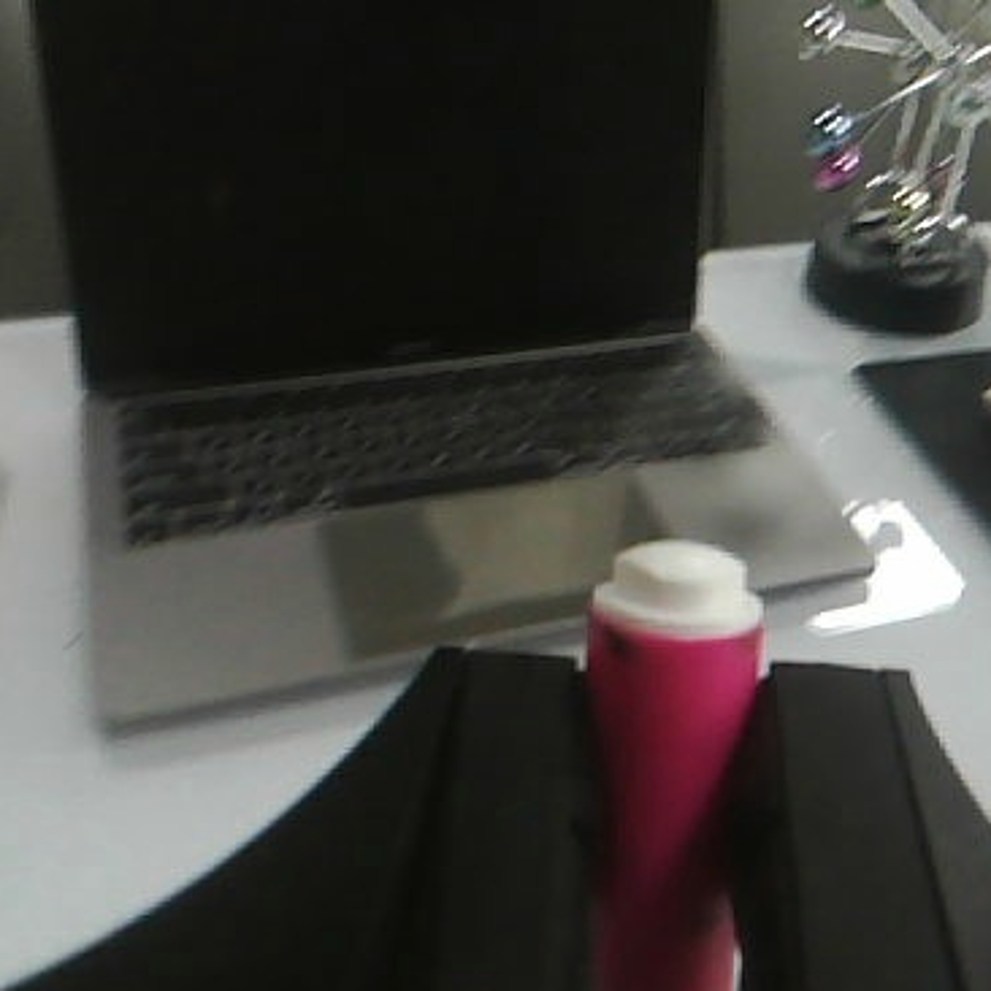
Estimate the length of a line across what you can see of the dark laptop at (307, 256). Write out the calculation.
True size ~ 29.9 cm
Edge pixels: (74, 304), (700, 177)
Apparent size = sqrt((700 - 74)**2 + (304 - 177)**2) = 639 px
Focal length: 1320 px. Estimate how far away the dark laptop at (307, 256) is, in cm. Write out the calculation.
Depth = focal length * true size / apparent size = 1320 * 29.9 / 639 = 61.8 cm
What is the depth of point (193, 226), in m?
0.588
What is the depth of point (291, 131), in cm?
58.7
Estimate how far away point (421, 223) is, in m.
0.627
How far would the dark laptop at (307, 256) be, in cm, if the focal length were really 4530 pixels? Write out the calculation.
Depth = focal length * true size / apparent size = 4530 * 29.9 / 639 = 212.0 cm
